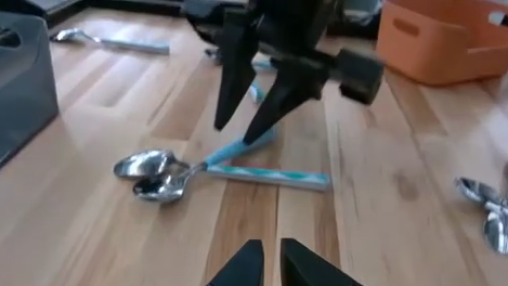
Does a forward translation of 10 inches carry the gripper's fingertips past the point level with the thin handle at pixel (313,181)? Return JSON.

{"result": true}

is the robot's gripper to the right of the thin handle at pixel (313,181)? Return JSON.

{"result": false}

